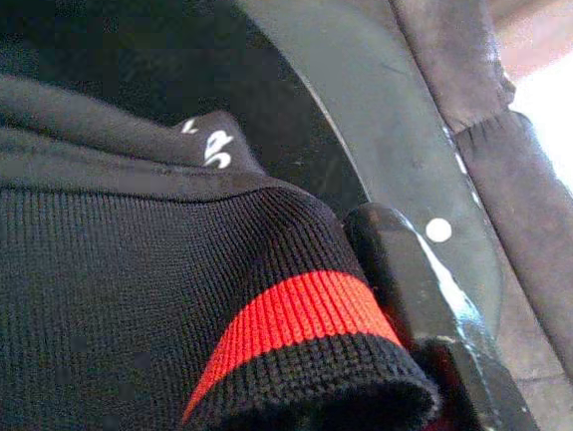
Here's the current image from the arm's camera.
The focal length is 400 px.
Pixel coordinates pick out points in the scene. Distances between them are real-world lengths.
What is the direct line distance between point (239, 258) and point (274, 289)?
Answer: My estimate is 26 mm.
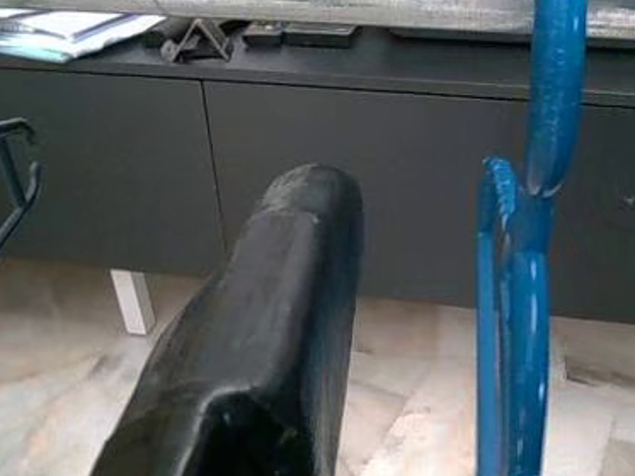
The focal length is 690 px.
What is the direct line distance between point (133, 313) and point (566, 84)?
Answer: My estimate is 1299 mm.
